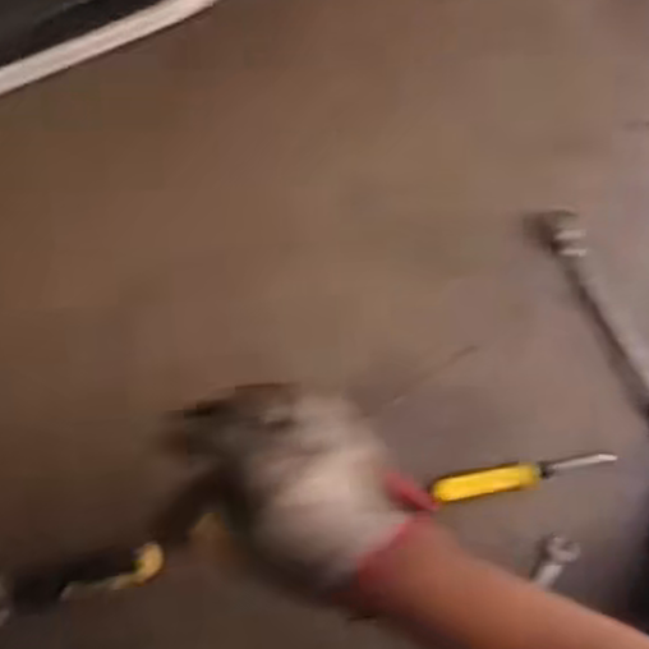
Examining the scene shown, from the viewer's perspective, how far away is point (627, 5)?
75.4 cm

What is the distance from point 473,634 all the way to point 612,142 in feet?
1.472

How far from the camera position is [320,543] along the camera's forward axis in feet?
1.584

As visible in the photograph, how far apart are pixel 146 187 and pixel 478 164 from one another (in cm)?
24.0

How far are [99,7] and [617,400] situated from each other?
0.478 meters

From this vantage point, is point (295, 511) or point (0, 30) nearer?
point (0, 30)

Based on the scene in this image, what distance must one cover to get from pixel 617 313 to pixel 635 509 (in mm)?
148

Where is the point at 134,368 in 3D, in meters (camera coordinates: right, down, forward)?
(-0.132, 0.034, 0.714)

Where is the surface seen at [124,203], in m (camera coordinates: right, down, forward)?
(-0.137, -0.079, 0.724)

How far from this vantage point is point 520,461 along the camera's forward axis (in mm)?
732

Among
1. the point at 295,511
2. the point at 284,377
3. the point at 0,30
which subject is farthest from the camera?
the point at 284,377

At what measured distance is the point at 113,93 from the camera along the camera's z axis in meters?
0.719

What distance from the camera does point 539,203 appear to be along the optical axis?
760 mm

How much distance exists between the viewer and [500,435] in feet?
2.427

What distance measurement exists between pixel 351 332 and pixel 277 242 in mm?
84

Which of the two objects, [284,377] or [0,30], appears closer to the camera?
[0,30]

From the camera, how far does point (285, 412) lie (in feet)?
1.788

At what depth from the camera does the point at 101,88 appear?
2.351 ft

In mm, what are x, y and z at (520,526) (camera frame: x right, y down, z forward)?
(148, 152, 729)

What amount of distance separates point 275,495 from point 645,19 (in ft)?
1.562

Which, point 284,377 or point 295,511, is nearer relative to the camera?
point 295,511

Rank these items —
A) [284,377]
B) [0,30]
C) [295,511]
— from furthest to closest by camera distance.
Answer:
[284,377]
[295,511]
[0,30]

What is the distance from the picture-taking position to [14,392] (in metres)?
0.728
